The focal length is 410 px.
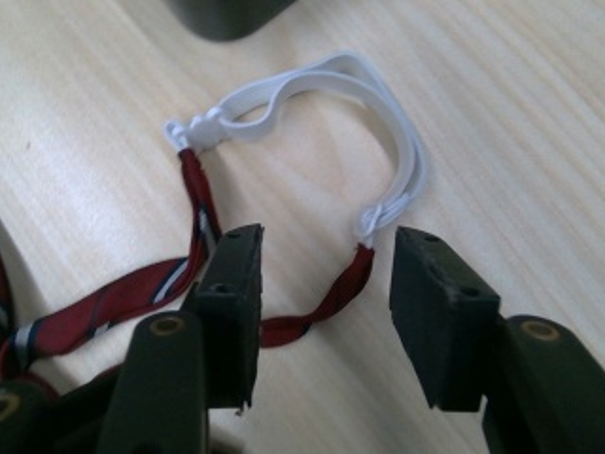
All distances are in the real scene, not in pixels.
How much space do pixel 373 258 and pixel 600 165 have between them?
8.0 centimetres

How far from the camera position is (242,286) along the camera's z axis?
0.242 feet

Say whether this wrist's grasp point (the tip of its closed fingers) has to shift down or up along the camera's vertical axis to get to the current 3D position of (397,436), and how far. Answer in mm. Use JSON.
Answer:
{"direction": "down", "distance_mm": 57}

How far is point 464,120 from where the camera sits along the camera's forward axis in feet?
0.451

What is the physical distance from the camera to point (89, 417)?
0.062m

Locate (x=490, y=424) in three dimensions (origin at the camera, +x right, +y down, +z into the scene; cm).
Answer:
(3.2, 3.4, 7.1)

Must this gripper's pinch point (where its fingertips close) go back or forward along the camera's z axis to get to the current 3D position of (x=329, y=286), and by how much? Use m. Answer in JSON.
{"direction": "forward", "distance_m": 0.020}

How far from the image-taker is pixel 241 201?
0.440ft

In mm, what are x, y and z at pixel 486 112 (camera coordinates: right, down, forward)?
(61, -38, 138)

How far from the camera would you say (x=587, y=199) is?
0.136m

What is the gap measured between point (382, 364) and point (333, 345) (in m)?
0.017

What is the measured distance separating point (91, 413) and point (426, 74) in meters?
0.133

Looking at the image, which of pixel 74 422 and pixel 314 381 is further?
pixel 314 381

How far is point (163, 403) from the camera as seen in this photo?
5.3 centimetres

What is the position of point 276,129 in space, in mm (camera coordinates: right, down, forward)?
(-9, -32, 136)

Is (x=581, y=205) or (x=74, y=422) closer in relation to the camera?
(x=74, y=422)

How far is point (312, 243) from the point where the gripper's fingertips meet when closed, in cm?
2.1

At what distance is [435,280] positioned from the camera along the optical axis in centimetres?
7.7

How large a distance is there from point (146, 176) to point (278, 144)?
0.045m

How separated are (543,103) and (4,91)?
0.181 m

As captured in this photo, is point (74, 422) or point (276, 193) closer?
point (74, 422)

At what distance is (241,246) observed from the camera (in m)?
0.088

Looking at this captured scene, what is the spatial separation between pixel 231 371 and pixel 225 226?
0.217 ft

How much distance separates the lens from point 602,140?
13.7 cm

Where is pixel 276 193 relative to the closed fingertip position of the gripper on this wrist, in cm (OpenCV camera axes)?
(-1.3, -1.9, 2.2)
